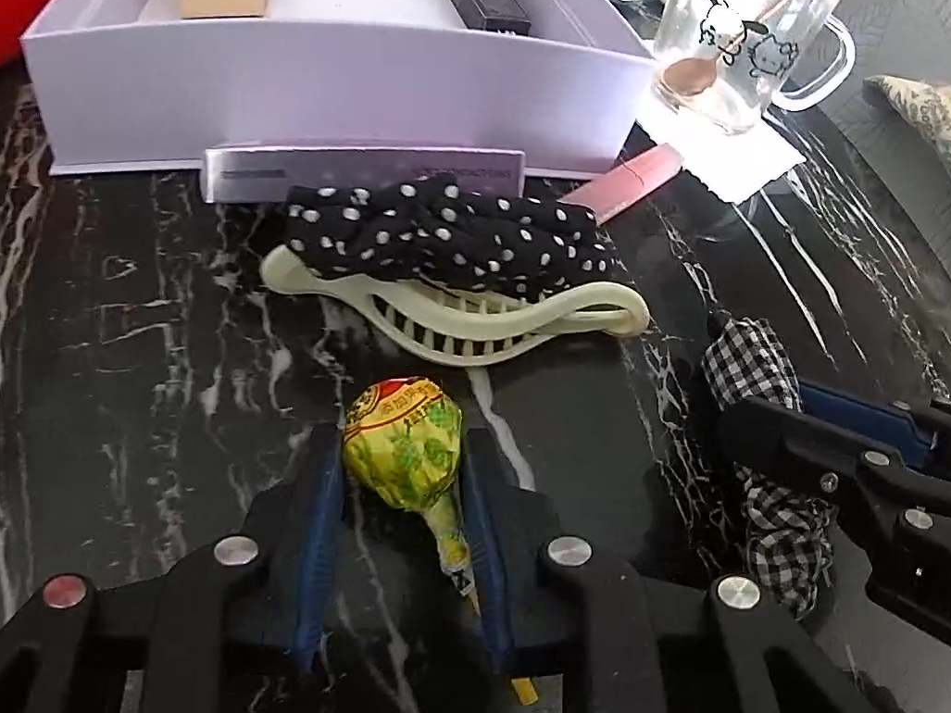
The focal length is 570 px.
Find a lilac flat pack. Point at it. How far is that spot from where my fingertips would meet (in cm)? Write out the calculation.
Where the fingertips would meet: pixel (394, 443), depth ≈ 13.1 cm
Lilac flat pack: pixel (360, 173), depth ≈ 15.0 cm
Ahead = object depth - fingertip depth = 15.0 - 13.1 = 1.9 cm
Right of the fingertips ≈ -0.9 cm
Down from the fingertips ≈ -6.7 cm
Distance = sqrt(ahead^2 + right^2 + down^2) = sqrt(1.9^2 + (-0.9)^2 + (-6.7)^2) = 7.0 cm
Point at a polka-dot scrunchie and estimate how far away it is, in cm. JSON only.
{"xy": [445, 229], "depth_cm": 12.9}
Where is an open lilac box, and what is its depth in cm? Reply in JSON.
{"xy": [325, 85], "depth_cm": 17.4}
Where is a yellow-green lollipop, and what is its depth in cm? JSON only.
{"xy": [403, 456], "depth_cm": 10.9}
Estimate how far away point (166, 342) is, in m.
0.151
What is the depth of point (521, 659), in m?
0.064
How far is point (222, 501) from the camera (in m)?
0.127
